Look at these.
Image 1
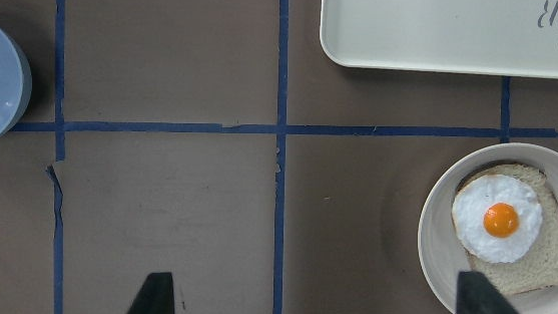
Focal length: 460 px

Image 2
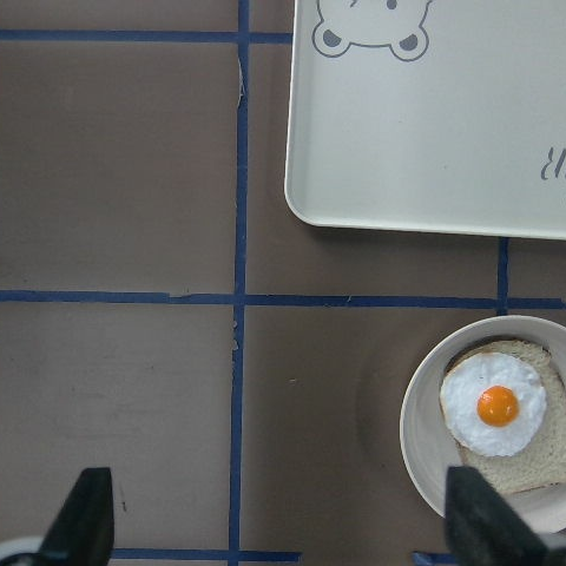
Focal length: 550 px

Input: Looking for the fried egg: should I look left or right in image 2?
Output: right
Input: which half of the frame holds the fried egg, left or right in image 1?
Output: right
